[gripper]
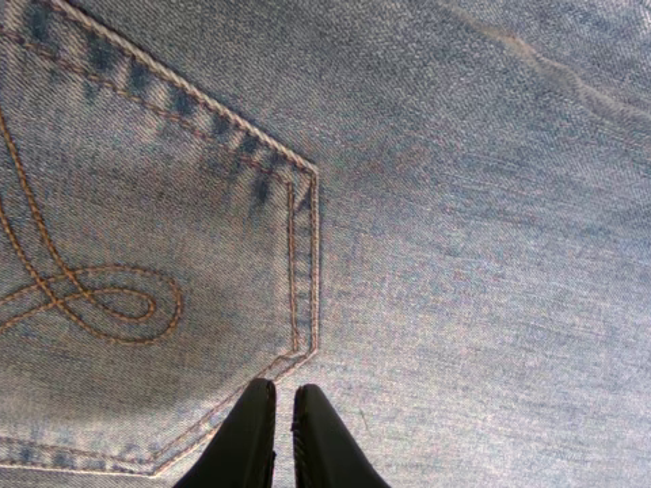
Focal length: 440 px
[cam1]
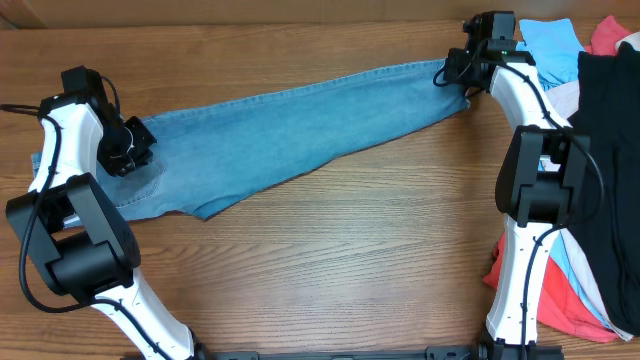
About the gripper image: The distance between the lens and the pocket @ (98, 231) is 3.8 inches.
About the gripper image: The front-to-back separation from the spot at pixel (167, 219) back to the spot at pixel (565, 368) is 2.6 inches.
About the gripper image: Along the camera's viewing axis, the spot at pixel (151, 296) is 4.1 inches out.
